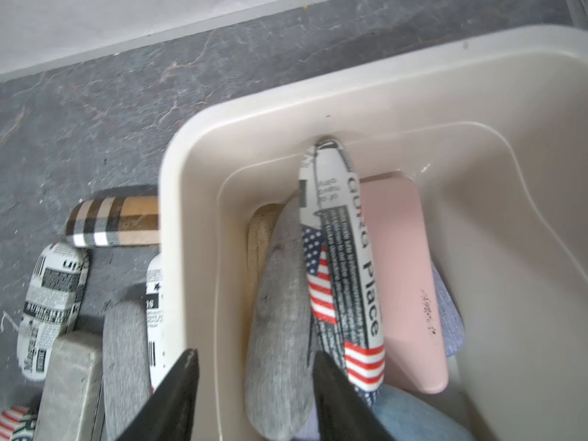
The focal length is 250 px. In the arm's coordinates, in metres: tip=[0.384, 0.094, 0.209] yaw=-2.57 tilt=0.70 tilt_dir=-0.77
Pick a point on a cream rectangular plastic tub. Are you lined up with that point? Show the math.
Cream rectangular plastic tub: pixel (493, 115)
Going straight down, the gripper lands at: (280, 327)
Gap right in the image ~ 0.133 m
Gap up in the image ~ 0.120 m
Image right, in the arm's axes = (cos(yaw), sin(yaw)) = (cos(-2.57), sin(-2.57)) = (-0.841, -0.541)
Image up, in the arm's axes = (-sin(yaw), cos(yaw)) = (0.541, -0.841)
Move = gap right * image right + gap up * image up = 0.133 * (-0.841, -0.541) + 0.120 * (0.541, -0.841) = (-0.047, -0.173) m
Target = tip + move = (0.384, 0.094) + (-0.047, -0.173) = (0.337, -0.079) m
Length of the move = sqrt((-0.047)**2 + (-0.173)**2) = 0.179 m
Lined up (within 0.02 m)? 0.179 >= 0.02, so no
